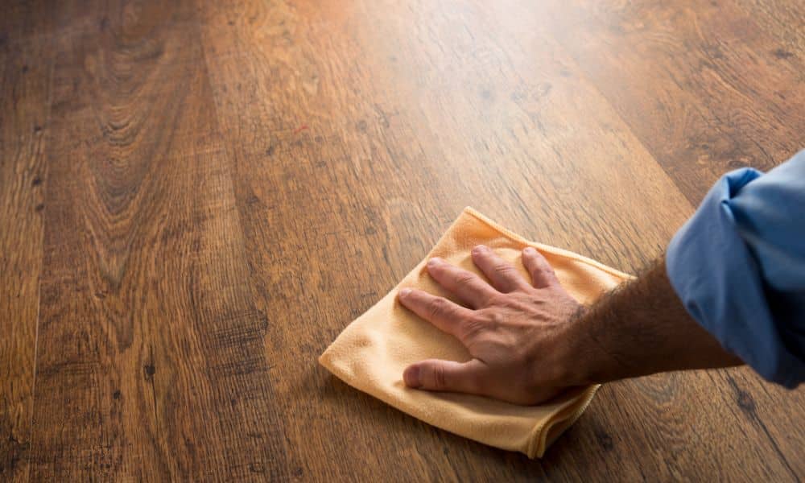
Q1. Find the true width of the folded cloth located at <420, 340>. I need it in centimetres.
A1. 18.6 cm.

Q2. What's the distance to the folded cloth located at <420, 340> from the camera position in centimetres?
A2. 105.2 cm.

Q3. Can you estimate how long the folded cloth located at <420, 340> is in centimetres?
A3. 27.6 cm.

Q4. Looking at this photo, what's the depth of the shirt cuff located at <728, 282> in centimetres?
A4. 76.1 cm.

